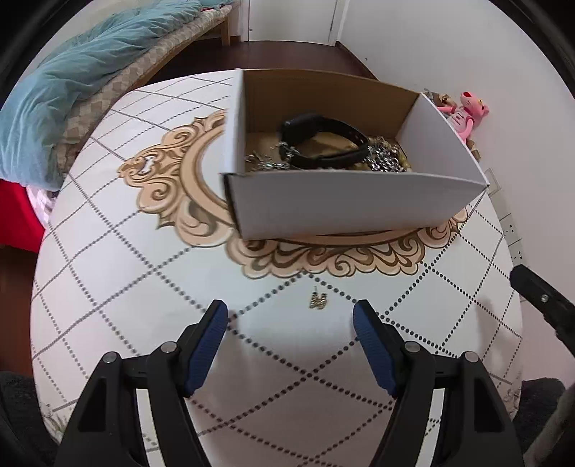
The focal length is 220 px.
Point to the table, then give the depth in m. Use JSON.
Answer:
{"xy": [107, 273], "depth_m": 0.129}

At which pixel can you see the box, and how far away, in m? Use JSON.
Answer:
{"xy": [345, 204], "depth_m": 0.119}

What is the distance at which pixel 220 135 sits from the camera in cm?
19.3

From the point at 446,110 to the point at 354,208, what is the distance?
2.676ft

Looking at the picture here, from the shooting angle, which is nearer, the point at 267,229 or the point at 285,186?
the point at 285,186

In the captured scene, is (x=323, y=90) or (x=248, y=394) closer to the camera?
(x=248, y=394)

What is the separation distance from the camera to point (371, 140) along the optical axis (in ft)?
0.648

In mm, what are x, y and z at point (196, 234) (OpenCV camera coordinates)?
(-68, -8, 150)

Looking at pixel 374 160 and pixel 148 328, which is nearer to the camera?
pixel 148 328

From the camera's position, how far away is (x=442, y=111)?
0.551 m

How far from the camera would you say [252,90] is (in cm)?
15.0

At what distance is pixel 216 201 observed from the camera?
0.533ft

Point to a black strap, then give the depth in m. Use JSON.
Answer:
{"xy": [323, 143], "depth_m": 0.196}

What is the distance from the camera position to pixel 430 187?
109 mm

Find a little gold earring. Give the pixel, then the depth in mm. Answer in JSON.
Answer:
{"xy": [318, 300], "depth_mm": 140}

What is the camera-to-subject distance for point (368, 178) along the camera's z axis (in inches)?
3.82

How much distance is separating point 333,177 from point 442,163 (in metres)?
0.140

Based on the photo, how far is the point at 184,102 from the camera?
0.715 ft

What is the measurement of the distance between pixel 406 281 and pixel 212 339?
14.0 cm

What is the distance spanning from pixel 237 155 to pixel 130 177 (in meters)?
0.150

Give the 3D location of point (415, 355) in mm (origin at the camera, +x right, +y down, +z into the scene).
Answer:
(48, 42, 66)
